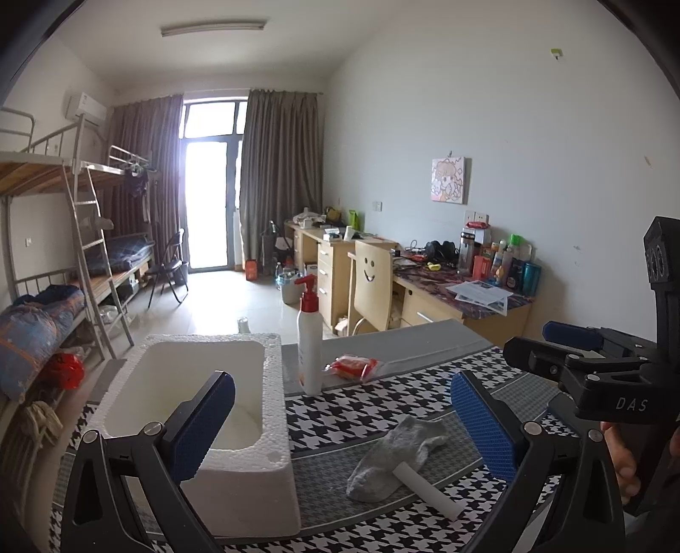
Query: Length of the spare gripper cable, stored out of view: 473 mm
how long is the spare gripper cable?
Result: The spare gripper cable is 473 mm long.
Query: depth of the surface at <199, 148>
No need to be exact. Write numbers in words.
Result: two thousand nine hundred thirty-four millimetres
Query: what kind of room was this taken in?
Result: It looks like a dorm room with bunk beds and desks.
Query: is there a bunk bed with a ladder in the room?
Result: Yes, on the left.
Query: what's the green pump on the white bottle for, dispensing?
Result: The pump on the white bottle is red, not green, and it does look like a dispenser.
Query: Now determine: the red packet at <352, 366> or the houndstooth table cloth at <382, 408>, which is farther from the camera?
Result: the red packet
